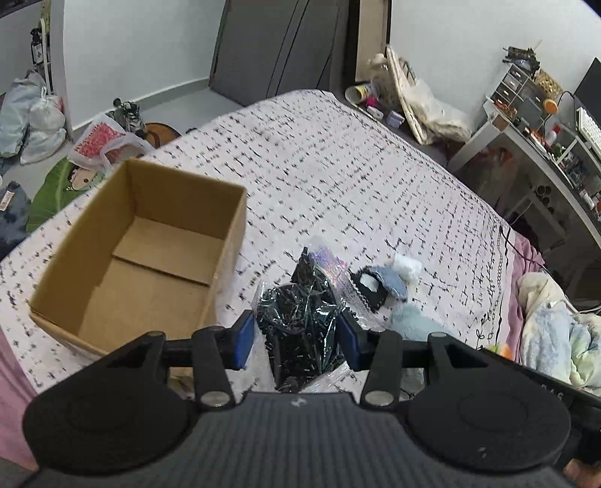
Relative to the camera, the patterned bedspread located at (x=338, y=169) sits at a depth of 20.2 inches.
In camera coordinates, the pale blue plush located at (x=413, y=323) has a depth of 10.5 inches.
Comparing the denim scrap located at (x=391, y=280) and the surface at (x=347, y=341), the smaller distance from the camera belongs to the surface at (x=347, y=341).
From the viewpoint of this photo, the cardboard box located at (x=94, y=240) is 9.5 inches away.
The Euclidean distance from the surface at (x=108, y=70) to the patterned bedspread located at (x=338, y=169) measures 47.5 inches.
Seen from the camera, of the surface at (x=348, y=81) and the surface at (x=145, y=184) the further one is the surface at (x=348, y=81).
